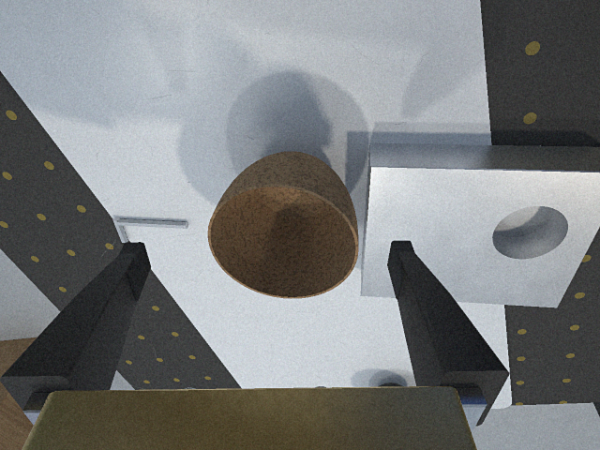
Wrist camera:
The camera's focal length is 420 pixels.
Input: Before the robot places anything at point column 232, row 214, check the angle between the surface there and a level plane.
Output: 76 deg
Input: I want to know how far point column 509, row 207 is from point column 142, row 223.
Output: 21.5 cm
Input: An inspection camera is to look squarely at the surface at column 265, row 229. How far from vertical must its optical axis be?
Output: 67 deg
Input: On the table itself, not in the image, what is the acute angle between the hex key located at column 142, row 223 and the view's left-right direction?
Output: 2 deg
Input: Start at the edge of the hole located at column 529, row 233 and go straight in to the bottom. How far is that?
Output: 1.8 cm
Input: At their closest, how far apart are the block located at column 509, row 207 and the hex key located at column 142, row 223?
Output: 11.2 cm
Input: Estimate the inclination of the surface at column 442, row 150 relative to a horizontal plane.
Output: 90 deg
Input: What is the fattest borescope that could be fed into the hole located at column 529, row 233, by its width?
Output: 3.6 cm
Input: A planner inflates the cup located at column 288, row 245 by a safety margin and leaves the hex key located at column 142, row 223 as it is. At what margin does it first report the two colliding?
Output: 4.9 cm
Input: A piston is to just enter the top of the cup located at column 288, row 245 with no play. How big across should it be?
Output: 7.0 cm
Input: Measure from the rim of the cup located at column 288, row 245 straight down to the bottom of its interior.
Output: 5.2 cm
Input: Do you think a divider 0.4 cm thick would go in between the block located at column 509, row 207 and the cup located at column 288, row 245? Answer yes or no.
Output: yes
